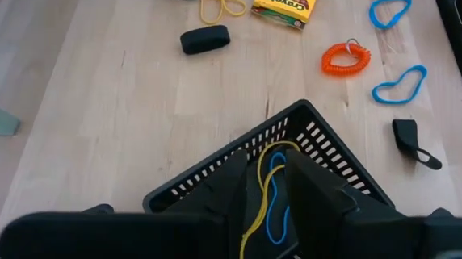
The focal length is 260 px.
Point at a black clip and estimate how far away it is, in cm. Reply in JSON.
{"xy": [404, 126], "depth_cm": 26.6}
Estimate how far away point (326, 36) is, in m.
0.32
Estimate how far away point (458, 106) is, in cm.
28.9
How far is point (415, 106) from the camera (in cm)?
28.7
